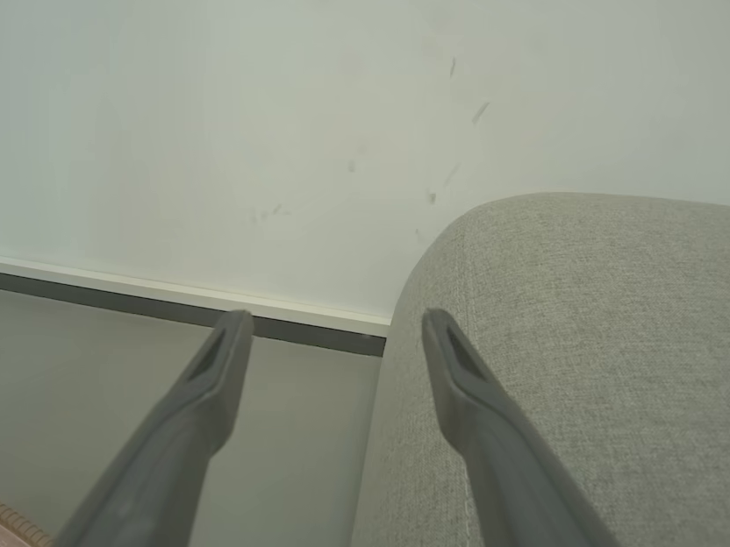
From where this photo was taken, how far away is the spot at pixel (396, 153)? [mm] about 406 millimeters
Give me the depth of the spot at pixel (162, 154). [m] about 0.43 meters
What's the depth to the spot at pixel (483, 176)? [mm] about 411 millimeters
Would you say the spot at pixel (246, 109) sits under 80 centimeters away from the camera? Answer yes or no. yes
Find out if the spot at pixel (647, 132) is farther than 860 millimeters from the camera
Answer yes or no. no
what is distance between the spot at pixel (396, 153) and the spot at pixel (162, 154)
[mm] about 232 millimeters
